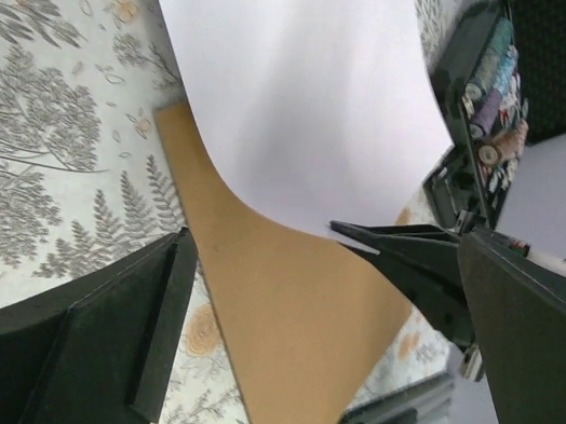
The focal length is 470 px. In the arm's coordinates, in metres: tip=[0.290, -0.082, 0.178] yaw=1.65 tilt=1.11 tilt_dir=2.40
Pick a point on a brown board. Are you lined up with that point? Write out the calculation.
Brown board: pixel (312, 313)
Spot straight below the gripper: (63, 173)
Error right in the picture ~ 0.215 m
Error up in the picture ~ -0.177 m
Picture right, in the arm's axes = (cos(yaw), sin(yaw)) = (cos(1.65), sin(1.65)) = (-0.079, 0.997)
Picture up, in the arm's axes = (-sin(yaw), cos(yaw)) = (-0.997, -0.079)
Move = error right * picture right + error up * picture up = 0.215 * (-0.079, 0.997) + (-0.177) * (-0.997, -0.079) = (0.159, 0.228) m
Goal = tip + move = (0.290, -0.082) + (0.159, 0.228) = (0.449, 0.146) m
Distance to move = sqrt(0.159**2 + 0.228**2) = 0.278 m
Lined up (within 0.02 m)? 0.278 >= 0.02, so no
